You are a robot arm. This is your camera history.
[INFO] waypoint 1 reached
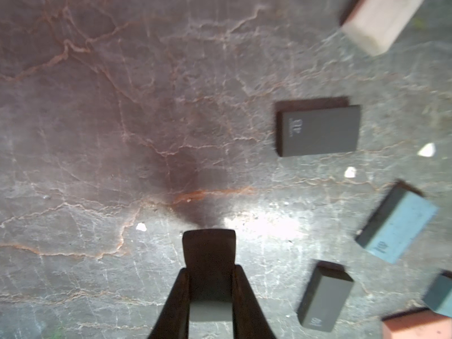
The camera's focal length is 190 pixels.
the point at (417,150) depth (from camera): 13 cm
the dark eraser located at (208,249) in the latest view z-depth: 9 cm
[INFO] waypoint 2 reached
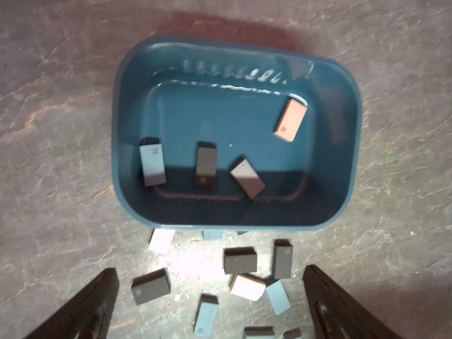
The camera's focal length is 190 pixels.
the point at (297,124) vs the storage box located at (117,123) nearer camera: the storage box located at (117,123)
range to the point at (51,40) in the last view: 19 cm
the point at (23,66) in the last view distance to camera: 19 cm
